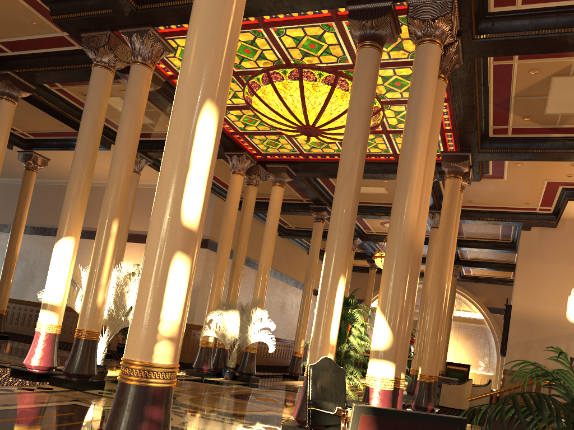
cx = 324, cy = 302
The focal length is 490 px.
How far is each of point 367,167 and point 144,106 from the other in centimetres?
635

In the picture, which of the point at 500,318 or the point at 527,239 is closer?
the point at 527,239

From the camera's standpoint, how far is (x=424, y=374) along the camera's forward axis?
34.5ft

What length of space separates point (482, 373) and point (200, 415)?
869 inches

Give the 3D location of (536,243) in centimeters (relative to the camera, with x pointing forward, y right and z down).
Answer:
(1580, 681, -190)

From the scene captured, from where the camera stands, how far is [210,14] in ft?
10.8

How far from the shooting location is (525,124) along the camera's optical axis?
32.2 ft

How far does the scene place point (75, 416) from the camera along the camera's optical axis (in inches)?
218

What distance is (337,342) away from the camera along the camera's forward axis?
23.2 ft

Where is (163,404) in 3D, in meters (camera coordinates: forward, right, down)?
(3.13, -1.03, 0.66)

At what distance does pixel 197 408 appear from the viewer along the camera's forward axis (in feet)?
24.1

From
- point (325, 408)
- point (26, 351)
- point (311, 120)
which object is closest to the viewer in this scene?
point (325, 408)

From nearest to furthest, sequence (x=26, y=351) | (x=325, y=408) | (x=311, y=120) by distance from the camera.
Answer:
(x=325, y=408) < (x=311, y=120) < (x=26, y=351)

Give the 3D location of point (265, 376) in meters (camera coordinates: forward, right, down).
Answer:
(15.70, -1.88, 2.41)

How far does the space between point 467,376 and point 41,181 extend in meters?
20.9

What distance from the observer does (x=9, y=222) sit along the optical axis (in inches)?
799

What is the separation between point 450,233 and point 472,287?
1723 centimetres

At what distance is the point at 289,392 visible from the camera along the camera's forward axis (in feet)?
38.2

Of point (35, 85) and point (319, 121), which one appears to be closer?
point (319, 121)

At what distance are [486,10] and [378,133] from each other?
14.2 ft

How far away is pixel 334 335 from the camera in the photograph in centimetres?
638

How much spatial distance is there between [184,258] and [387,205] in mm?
13813

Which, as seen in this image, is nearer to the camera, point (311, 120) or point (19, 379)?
point (19, 379)
